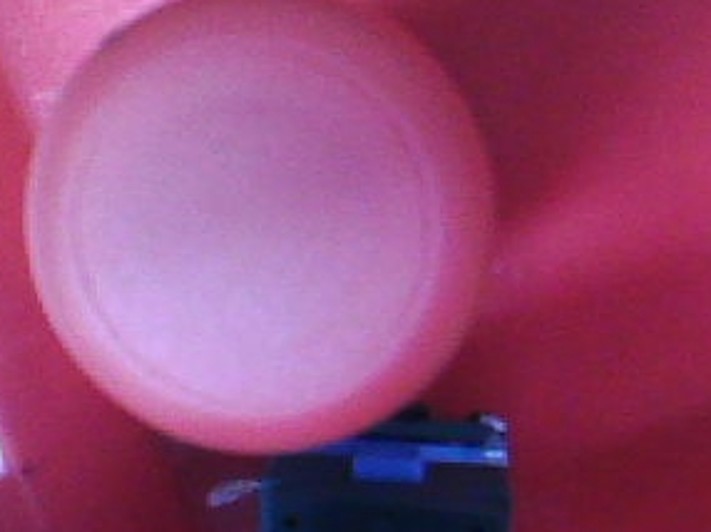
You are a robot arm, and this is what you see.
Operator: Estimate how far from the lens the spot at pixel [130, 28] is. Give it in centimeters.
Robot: Approximately 10.3 centimeters.
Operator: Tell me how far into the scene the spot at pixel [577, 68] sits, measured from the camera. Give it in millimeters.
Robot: Looks like 174 millimeters.
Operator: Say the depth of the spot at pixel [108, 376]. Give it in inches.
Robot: Roughly 4.0 inches.
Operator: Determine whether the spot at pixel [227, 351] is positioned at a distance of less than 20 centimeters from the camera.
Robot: yes
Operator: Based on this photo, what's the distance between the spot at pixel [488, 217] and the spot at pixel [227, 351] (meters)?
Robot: Estimated: 0.024 meters.
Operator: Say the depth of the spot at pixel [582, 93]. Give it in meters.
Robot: That's 0.174 meters.
